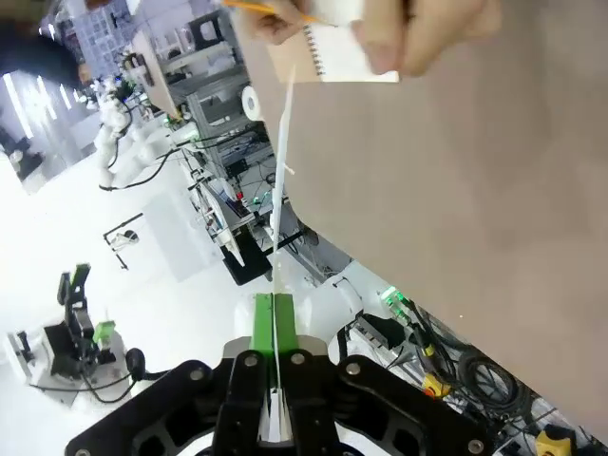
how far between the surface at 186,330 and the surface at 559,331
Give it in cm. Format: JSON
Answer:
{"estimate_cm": 252.6}
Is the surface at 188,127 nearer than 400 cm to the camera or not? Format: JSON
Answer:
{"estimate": true}
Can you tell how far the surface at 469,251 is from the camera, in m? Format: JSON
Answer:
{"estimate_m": 0.368}
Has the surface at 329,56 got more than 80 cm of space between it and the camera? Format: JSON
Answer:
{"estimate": false}
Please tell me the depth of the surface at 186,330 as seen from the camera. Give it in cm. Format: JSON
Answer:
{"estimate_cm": 244.6}
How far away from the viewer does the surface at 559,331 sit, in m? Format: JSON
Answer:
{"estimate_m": 0.286}
